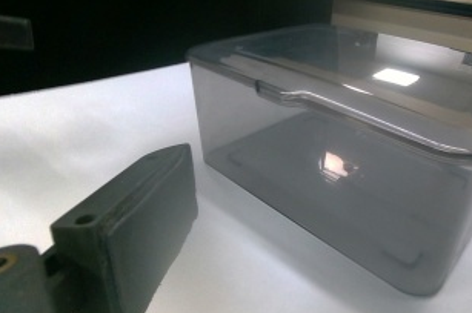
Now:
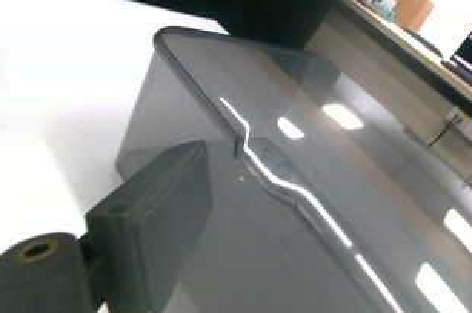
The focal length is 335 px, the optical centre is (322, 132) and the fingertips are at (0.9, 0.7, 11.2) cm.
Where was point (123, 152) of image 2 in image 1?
[207, 153]
